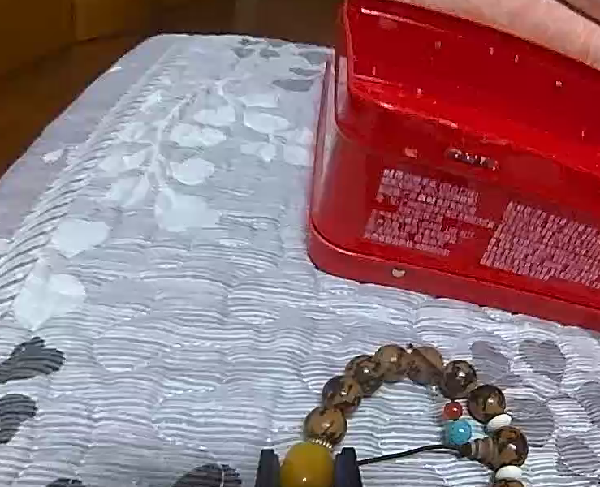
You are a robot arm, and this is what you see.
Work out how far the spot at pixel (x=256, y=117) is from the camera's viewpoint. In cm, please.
approx. 27.5 centimeters
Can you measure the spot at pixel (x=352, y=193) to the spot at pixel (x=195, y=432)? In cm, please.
approx. 8.9 centimeters
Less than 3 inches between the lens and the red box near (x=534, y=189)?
no
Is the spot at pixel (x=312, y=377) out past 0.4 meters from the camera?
no
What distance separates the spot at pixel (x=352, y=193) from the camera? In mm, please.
approx. 162 millimeters
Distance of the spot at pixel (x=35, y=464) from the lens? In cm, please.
approx. 10.7 centimeters
